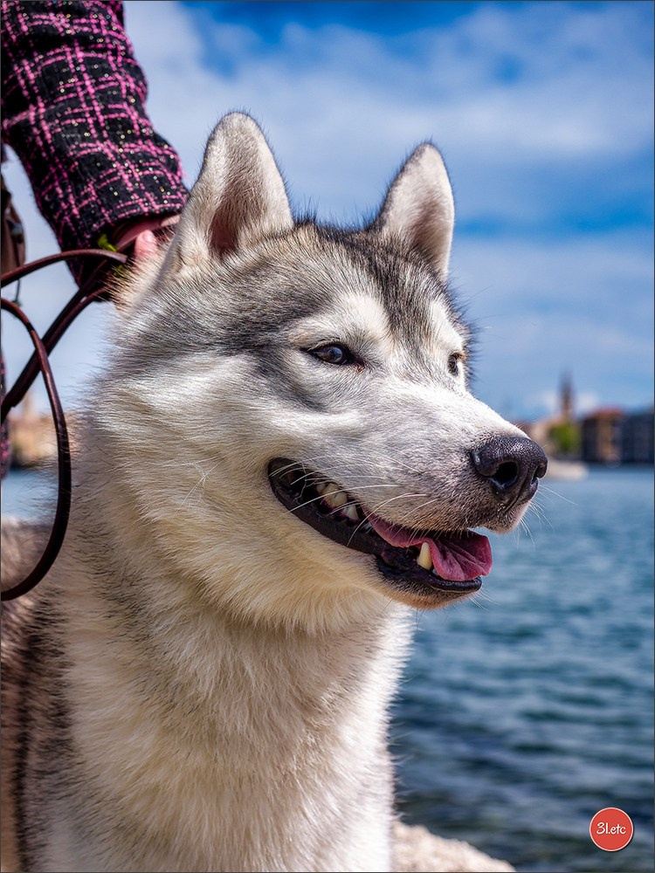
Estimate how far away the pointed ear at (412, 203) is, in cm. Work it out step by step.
Edges: (437, 147), (437, 276)
Actual span ≈ 8.6 cm
Span in the image = 276 - 147 = 129 px
Focal length ≈ 1560 px
Distance from the camera = focal length × actual span / span in the image = 1560 × 8.6 / 129 = 104.0 cm
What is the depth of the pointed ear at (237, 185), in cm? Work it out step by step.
Edges: (164, 264), (290, 209)
Actual span ≈ 8.4 cm
Span in the image = √((290 - 164)² + (264 - 209)²) = 137 px
Distance from the camera = focal length × actual span / span in the image = 1560 × 8.4 / 137 = 95.6 cm
